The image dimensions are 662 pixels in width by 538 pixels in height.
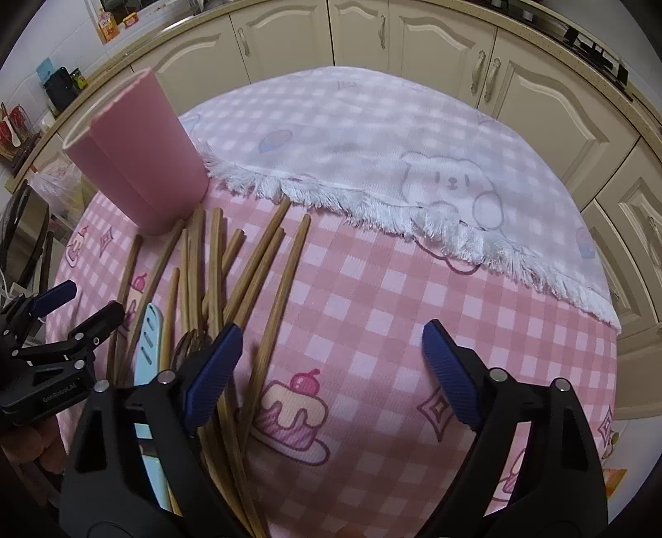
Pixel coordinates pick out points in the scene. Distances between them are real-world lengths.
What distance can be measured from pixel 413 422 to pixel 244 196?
179 millimetres

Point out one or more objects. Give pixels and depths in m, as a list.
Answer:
- light blue knife (147, 344): 0.128 m
- white fringed cloth (372, 149): 0.179 m

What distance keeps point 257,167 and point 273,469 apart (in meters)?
0.202

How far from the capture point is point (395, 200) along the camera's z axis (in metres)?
0.158

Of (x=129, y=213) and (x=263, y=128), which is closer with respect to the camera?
(x=129, y=213)

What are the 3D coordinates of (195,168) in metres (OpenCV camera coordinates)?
(-0.105, -0.066, 0.167)

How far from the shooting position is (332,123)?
0.653ft

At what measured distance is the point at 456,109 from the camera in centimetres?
20.0

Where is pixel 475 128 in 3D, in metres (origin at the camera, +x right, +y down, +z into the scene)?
(0.129, -0.116, 0.187)

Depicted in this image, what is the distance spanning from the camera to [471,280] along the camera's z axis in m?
0.133

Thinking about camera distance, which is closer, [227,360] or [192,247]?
[227,360]

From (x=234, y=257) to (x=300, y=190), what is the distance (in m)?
0.061

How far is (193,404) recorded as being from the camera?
0.203 feet

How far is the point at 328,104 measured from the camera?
0.214m

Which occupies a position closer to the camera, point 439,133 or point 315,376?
point 315,376

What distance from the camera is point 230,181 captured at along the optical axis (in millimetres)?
175

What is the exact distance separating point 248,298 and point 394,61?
3.127ft

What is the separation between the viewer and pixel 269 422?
110 millimetres
